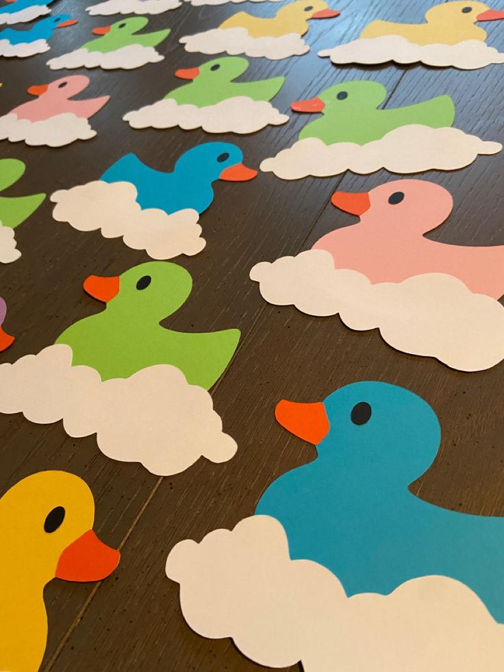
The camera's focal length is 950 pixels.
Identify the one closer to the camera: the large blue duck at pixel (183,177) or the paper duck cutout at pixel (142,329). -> the paper duck cutout
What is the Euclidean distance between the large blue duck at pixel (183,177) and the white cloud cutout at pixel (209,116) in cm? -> 6.7 cm
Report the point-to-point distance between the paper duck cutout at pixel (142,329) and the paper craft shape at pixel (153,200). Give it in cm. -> 11.0 cm
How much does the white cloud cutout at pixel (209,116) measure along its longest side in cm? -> 11.3 cm
